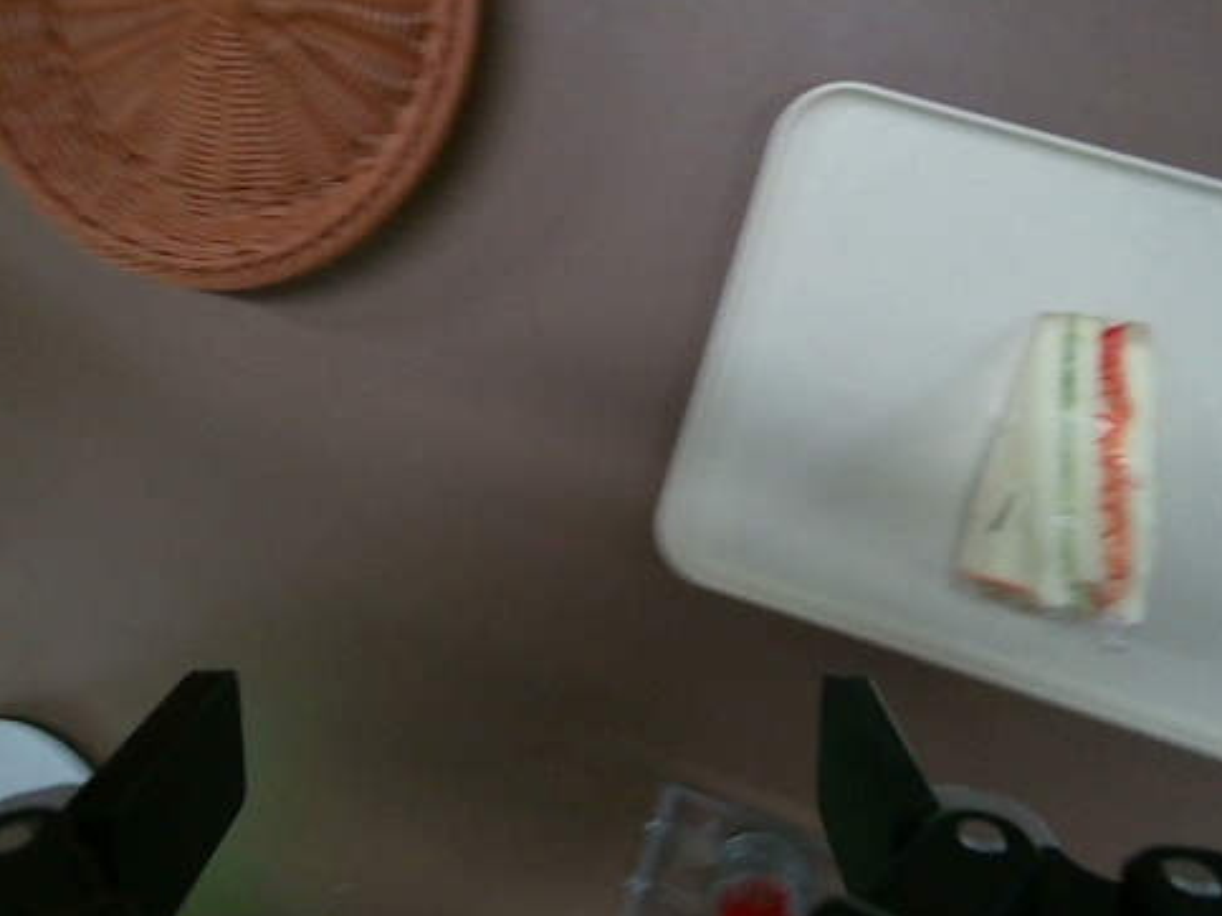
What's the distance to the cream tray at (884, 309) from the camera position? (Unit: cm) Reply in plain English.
Looking through the camera, the cream tray at (884, 309) is about 48.1 centimeters away.
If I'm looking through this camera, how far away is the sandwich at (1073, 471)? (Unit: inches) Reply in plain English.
Along the camera's viewing axis, the sandwich at (1073, 471) is 18.4 inches out.
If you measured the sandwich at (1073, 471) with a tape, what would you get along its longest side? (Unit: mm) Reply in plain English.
A ruler laid along the sandwich at (1073, 471) would read about 143 millimeters.
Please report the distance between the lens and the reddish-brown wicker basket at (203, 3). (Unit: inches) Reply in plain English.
From the viewpoint of this photo, the reddish-brown wicker basket at (203, 3) is 19.9 inches away.
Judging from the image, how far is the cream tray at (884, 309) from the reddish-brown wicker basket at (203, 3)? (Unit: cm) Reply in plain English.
The vector from the cream tray at (884, 309) to the reddish-brown wicker basket at (203, 3) has a length of 38.2 centimeters.
